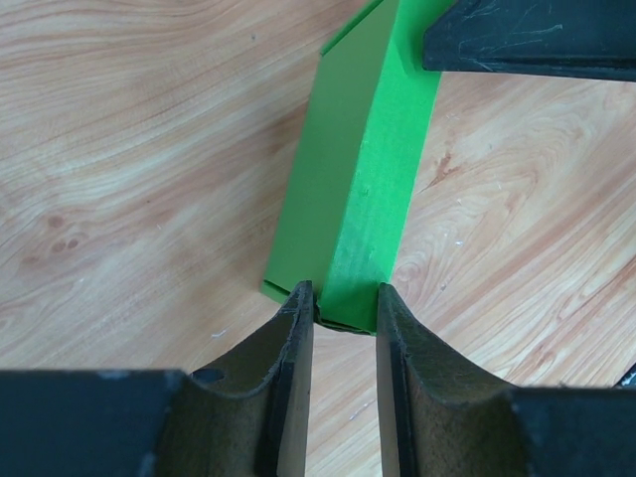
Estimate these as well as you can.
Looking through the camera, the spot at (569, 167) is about 274 mm away.
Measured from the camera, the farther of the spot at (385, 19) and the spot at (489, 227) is the spot at (489, 227).
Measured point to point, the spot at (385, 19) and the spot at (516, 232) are 166 mm apart.
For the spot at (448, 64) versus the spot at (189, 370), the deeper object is the spot at (189, 370).
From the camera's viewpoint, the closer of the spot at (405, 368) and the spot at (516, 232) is the spot at (405, 368).
